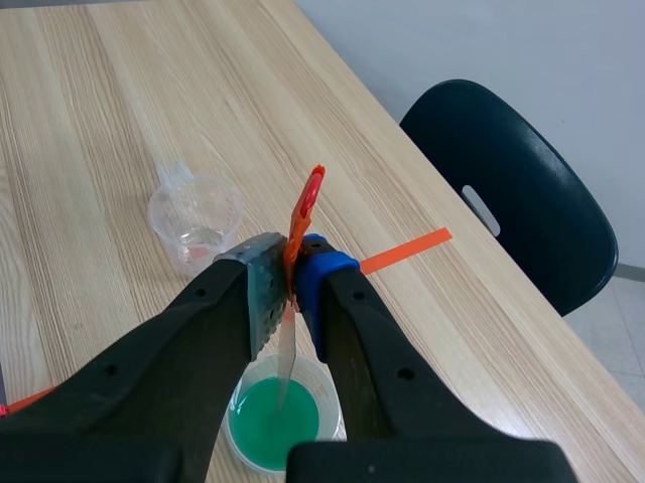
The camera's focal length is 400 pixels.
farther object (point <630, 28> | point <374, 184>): point <630, 28>
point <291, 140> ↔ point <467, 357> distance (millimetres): 395
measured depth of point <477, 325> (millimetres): 491
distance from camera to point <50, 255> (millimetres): 433
